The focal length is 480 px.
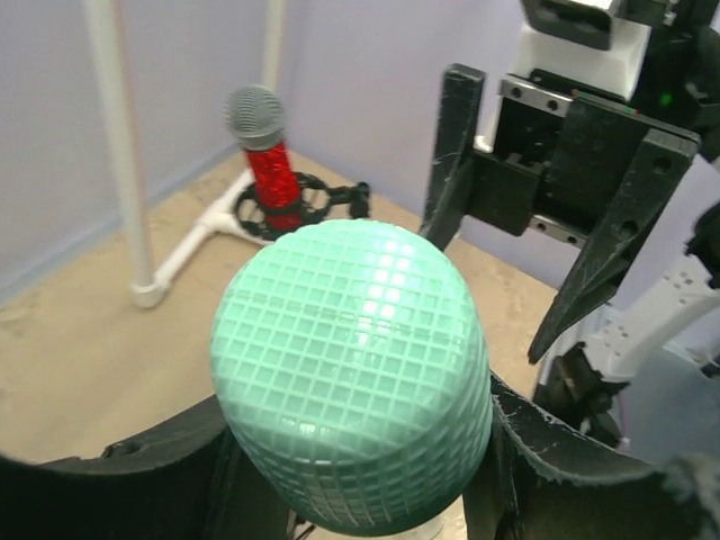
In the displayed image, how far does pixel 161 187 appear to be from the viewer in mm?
879

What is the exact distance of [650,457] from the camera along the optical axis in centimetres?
70.2

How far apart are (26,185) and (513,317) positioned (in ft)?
2.480

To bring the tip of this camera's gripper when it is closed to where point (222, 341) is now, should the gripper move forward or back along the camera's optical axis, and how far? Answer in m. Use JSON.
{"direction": "back", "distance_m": 0.070}

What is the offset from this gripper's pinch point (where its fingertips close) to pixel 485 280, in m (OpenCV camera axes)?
(0.231, -0.005, 0.748)

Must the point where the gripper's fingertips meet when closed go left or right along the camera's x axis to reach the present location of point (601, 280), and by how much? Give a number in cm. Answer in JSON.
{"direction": "right", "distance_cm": 11.5}

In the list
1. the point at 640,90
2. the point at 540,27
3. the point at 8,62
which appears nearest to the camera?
the point at 540,27

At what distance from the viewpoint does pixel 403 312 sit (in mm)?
75

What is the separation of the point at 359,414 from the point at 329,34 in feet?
3.092

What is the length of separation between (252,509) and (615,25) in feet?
0.754

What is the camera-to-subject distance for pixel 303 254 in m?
0.085

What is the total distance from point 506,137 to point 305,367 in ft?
0.751

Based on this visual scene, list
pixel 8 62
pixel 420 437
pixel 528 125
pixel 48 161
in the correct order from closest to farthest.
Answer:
pixel 420 437, pixel 528 125, pixel 8 62, pixel 48 161

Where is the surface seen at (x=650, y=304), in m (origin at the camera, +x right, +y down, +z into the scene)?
(0.347, 0.041, 0.543)

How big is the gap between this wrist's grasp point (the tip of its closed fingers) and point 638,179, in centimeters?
14.8

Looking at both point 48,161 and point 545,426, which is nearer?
point 545,426

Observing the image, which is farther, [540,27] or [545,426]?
[540,27]

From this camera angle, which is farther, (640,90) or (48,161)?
(48,161)

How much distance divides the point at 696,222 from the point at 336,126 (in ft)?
2.309

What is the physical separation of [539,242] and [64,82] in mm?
786

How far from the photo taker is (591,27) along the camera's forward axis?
0.199 metres

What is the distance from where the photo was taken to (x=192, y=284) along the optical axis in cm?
75.8

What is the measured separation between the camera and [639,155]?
0.203 m

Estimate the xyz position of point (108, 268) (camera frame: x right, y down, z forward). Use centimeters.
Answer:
(-36.7, -0.2, 74.6)

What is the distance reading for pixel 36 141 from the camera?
2.121ft

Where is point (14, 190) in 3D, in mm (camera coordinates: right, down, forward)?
(-437, -101, 655)

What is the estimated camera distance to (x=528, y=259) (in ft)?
3.088
